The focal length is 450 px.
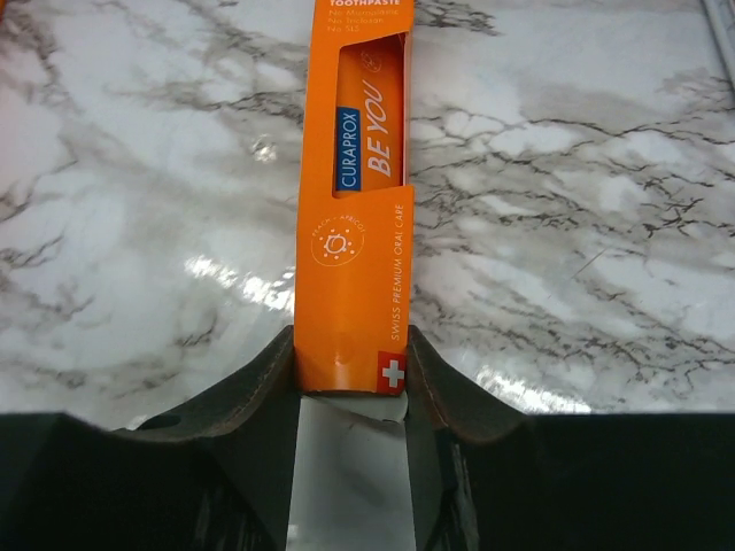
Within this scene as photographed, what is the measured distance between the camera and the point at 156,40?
20.9 cm

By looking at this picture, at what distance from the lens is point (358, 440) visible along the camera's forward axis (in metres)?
0.156

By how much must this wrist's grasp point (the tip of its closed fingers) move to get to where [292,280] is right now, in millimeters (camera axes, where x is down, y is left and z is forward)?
(-19, 24, 24)

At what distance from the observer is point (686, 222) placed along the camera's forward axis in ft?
0.557

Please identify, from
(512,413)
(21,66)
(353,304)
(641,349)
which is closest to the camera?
(512,413)

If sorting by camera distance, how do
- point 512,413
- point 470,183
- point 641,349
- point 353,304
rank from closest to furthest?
1. point 512,413
2. point 353,304
3. point 641,349
4. point 470,183

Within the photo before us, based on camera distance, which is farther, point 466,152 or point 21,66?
point 21,66

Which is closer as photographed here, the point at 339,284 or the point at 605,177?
the point at 339,284

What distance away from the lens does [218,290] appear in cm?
17.4

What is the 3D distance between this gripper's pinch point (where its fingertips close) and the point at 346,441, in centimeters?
3.8

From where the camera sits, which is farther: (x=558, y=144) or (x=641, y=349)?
(x=558, y=144)

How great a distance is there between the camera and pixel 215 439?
0.063 metres

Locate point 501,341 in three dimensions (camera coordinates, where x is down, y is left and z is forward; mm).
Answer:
(23, -47, 162)

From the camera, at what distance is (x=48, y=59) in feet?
0.688

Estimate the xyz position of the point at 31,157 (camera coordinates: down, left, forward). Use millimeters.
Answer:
(-53, 149, 196)

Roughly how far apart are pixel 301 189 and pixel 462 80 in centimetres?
10.0

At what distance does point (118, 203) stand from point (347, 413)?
12.8 cm

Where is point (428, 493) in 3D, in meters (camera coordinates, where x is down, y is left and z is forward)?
(0.039, -0.010, 0.080)

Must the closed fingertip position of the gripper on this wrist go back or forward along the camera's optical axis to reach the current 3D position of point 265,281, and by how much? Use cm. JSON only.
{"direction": "forward", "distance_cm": 2.5}

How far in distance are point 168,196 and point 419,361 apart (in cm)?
13.4

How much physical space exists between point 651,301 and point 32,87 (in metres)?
0.279

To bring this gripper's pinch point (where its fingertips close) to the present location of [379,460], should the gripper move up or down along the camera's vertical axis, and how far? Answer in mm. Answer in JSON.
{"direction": "down", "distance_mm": 43}

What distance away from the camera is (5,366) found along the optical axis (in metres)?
0.171

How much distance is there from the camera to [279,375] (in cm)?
10.3

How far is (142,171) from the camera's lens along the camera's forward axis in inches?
7.49

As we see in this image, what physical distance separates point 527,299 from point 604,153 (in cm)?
6.9

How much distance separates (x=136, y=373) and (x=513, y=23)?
215mm
